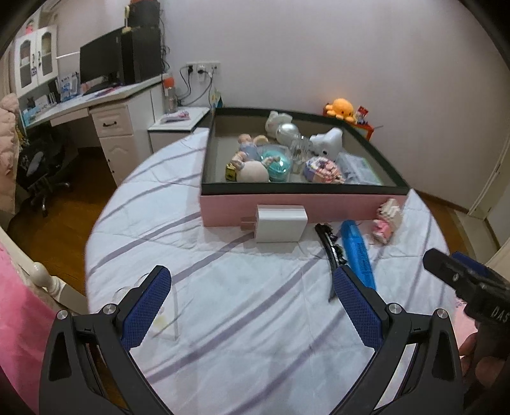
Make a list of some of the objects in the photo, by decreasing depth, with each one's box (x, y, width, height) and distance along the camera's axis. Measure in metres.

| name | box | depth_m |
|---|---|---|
| orange plush toy | [325, 98, 30, 25] | 0.975 |
| white bear figurine | [265, 111, 28, 28] | 0.324 |
| silver ball | [275, 123, 25, 24] | 0.313 |
| white bear figurine | [310, 127, 33, 35] | 0.288 |
| teal round container | [262, 150, 29, 32] | 0.247 |
| pink and white toy | [372, 199, 30, 45] | 0.200 |
| blue marker | [340, 220, 36, 70] | 0.194 |
| black hair clip | [315, 223, 32, 78] | 0.193 |
| pink display box | [200, 108, 209, 118] | 0.191 |
| white rectangular box | [255, 205, 53, 37] | 0.186 |

